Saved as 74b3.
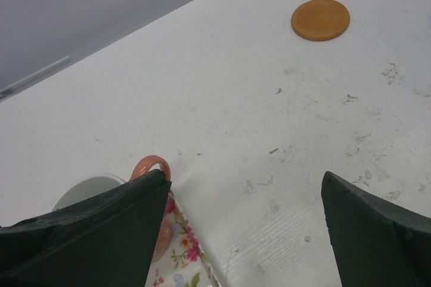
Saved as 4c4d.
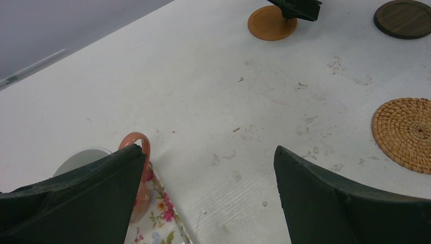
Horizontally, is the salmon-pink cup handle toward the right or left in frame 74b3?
Left
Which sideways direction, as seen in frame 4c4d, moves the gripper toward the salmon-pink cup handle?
Left
